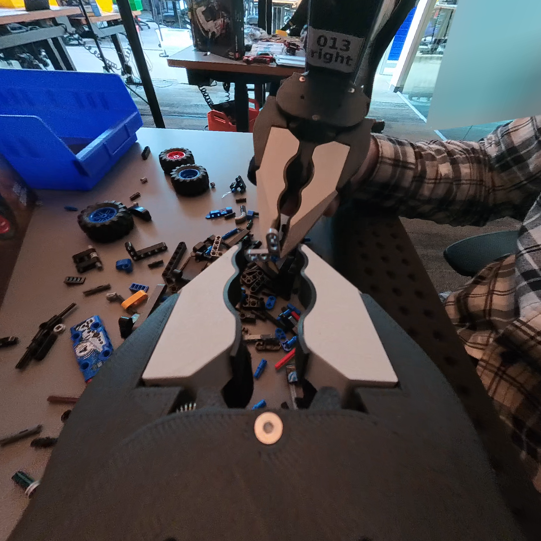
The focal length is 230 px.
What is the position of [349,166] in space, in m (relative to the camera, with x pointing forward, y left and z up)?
(0.167, -0.058, 0.077)

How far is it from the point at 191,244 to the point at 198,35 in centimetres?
173.9

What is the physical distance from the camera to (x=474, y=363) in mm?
231

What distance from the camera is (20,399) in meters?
0.17

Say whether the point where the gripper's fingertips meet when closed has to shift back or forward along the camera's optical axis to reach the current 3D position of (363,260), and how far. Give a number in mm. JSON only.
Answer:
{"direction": "forward", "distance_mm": 96}

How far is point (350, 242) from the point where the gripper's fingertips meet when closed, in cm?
14.8

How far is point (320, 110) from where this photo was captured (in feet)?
0.58

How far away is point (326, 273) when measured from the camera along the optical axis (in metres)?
0.10

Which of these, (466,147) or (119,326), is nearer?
(119,326)

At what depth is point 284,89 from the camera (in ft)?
0.60

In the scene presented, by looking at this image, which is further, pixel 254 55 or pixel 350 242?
pixel 254 55

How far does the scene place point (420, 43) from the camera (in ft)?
10.26

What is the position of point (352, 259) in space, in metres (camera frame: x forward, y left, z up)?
(0.249, -0.089, 0.012)

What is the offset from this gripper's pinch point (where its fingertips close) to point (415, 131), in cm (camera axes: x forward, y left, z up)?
(231.7, -157.4, 149.4)

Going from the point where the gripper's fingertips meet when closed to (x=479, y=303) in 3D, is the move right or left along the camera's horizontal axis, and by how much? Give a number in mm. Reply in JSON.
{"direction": "right", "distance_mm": 239}

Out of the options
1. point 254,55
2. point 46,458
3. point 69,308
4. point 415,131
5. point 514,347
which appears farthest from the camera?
point 415,131

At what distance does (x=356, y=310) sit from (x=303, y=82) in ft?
0.64

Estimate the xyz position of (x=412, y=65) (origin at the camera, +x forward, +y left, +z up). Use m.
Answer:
(3.267, -2.050, 2.951)

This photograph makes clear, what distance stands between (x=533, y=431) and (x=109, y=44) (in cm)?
514.4

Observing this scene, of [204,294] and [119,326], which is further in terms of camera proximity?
[119,326]

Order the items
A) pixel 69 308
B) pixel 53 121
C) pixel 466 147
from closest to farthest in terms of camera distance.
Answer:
pixel 69 308 → pixel 466 147 → pixel 53 121

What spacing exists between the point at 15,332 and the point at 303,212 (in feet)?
0.91

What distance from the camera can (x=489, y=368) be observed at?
21.7 cm

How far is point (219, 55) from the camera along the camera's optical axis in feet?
4.30

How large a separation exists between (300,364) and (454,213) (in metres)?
0.37

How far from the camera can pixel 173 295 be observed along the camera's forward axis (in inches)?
3.63

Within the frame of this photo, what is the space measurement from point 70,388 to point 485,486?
248mm
